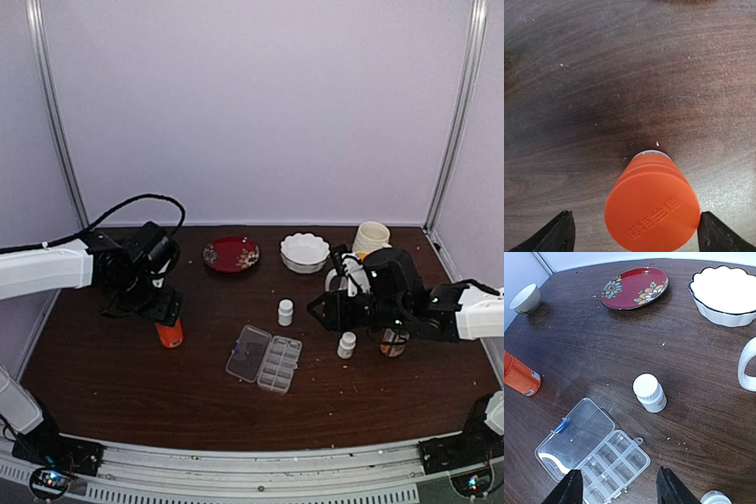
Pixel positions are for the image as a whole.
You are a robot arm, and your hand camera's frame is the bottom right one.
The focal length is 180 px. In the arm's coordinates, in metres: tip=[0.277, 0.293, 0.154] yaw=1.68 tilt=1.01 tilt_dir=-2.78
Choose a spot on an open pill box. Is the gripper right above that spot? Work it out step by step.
Open pill box: at (582, 442)
Spot straight below the gripper: (661, 476)
Gap right in the image ≈ -0.117 m
Gap up in the image ≈ 0.056 m
Image right, in the arm's axes = (cos(yaw), sin(yaw)) = (cos(1.68), sin(1.68)) = (-0.109, 0.994)
Image up, in the arm's axes = (-sin(yaw), cos(yaw)) = (-0.994, -0.109)
Move = gap right × image right + gap up × image up = -0.117 × (-0.109, 0.994) + 0.056 × (-0.994, -0.109) = (-0.043, -0.122) m
Goal = tip + move = (0.277, 0.293) + (-0.043, -0.122) = (0.234, 0.171) m
Length of the move = √((-0.043)² + (-0.122)²) = 0.129 m
Lined up (within 0.02 m)? 0.129 ≥ 0.02, so no
